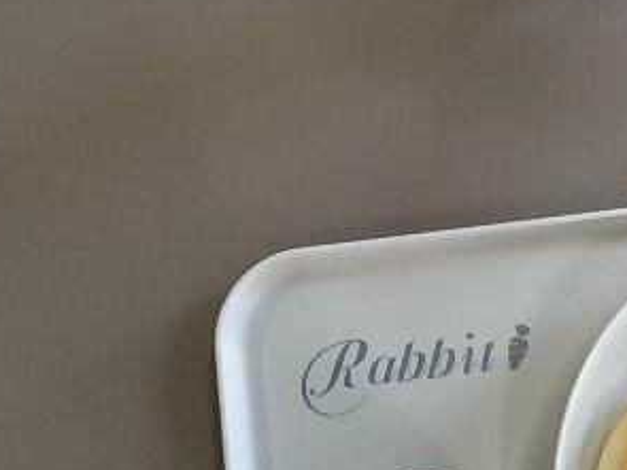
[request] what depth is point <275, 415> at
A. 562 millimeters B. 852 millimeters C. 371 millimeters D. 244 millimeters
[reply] C
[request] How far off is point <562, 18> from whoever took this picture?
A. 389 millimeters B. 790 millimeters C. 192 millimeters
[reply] A
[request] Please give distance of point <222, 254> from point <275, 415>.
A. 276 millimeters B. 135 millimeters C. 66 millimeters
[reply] C
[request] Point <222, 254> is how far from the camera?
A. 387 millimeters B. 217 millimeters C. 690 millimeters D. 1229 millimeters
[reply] A
